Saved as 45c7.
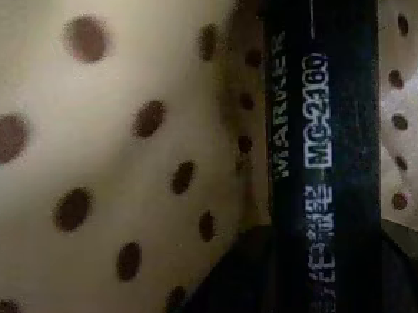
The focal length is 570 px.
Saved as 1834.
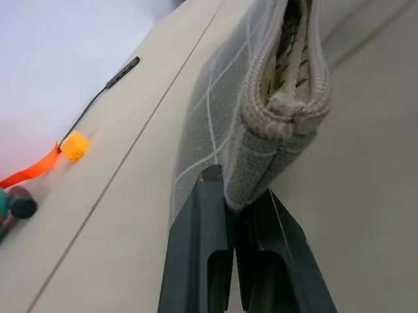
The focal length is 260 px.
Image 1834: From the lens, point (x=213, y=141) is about 13 centimetres away.
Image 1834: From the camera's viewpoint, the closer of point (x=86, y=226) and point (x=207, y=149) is point (x=207, y=149).
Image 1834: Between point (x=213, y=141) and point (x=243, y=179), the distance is 7 centimetres.
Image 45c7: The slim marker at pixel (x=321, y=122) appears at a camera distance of 9 centimetres.
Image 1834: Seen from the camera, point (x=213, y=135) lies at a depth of 13 centimetres.
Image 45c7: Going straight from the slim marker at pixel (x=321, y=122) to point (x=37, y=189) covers 4 centimetres.
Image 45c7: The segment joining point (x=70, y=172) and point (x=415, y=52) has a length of 8 centimetres.
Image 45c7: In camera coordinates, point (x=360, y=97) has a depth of 9 centimetres.
